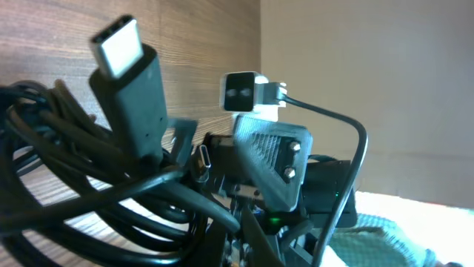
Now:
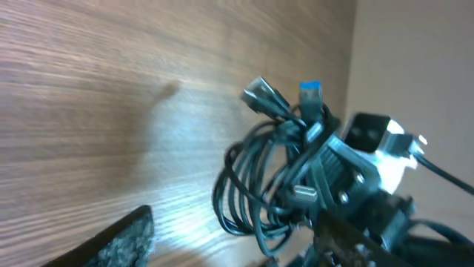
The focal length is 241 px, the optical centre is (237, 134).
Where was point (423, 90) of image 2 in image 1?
[326, 44]
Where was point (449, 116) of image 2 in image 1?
[347, 67]
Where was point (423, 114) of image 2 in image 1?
[328, 68]
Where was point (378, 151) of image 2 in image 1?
[261, 105]
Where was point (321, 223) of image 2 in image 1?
on the gripper
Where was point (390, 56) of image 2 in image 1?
[297, 13]
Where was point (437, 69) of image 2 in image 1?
[336, 24]
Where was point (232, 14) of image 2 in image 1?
out of view
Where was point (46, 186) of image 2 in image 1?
out of view
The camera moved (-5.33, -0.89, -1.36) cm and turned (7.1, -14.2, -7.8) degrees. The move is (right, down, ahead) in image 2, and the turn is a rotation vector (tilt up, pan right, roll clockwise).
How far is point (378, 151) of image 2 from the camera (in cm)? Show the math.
In image 1: (261, 105)
Lens distortion: small
Corrected for the turn = (261, 105) rotated by (-7.1, 14.2, 7.8) degrees = (326, 142)
Shift in x = 326 - 378 = -52 px
Pixels from centre = 326 - 237 = 89 px
Depth = (focal length * move right - pixels from centre * move ahead) / shift = (241 * (-5.33) - 89 * (-1.36)) / (-52) = (-1284.53 - (-121.04)) / (-52) = -1163.49 / (-52) = 22.4 cm
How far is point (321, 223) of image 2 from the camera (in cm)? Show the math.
In image 1: it moves with the camera, so can't triangulate
Estimated depth ≈ 9.0 cm
